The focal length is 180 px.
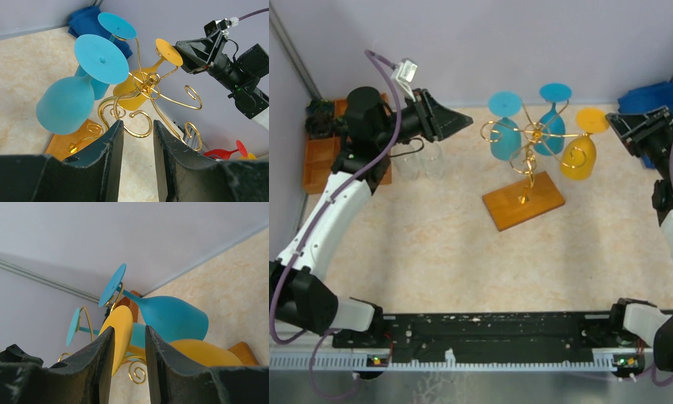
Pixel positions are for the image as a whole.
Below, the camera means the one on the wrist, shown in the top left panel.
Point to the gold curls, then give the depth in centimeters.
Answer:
(148, 80), 29.2 centimeters

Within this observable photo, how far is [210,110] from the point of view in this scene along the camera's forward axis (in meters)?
0.834

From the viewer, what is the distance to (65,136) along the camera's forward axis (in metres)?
0.489

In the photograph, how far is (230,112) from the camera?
2.621 feet

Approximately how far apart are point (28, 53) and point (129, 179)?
1.667ft

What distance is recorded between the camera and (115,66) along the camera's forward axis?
237 millimetres

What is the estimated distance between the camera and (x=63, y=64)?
0.642 metres

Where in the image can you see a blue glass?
(66, 105)

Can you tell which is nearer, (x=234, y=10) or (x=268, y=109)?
(x=268, y=109)

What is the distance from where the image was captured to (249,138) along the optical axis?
0.810 meters

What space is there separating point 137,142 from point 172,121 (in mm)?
307

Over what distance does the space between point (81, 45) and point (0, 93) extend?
0.377 m

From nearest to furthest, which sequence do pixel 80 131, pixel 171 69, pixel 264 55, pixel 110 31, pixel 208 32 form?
pixel 110 31 → pixel 264 55 → pixel 208 32 → pixel 80 131 → pixel 171 69

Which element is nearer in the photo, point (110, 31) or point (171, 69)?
point (110, 31)

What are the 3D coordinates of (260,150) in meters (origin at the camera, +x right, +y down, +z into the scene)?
(0.577, 0.225, 0.813)

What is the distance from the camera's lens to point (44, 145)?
1.524 ft

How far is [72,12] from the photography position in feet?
2.490

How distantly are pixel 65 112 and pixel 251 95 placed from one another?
0.409m

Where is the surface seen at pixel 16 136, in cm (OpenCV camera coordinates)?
(-28.3, 8.4, 43.4)
